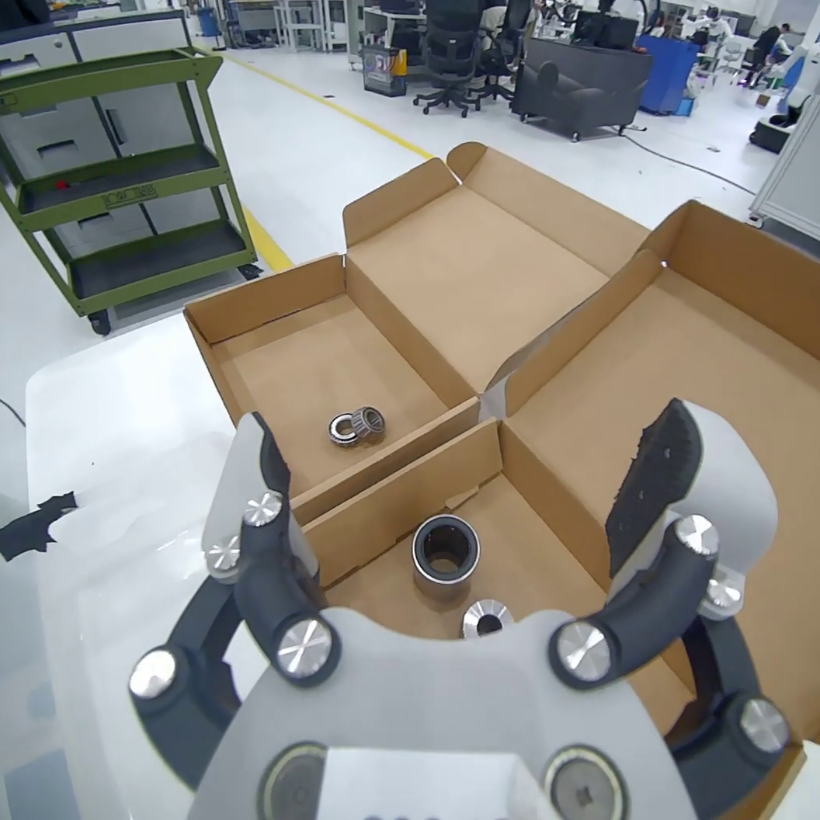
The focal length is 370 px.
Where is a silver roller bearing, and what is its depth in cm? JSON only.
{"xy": [485, 616], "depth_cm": 26.4}
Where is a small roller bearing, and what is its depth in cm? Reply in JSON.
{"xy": [368, 422], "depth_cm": 40.3}
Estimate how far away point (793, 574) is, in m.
0.232
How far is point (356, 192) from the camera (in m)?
2.053
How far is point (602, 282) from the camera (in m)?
0.419
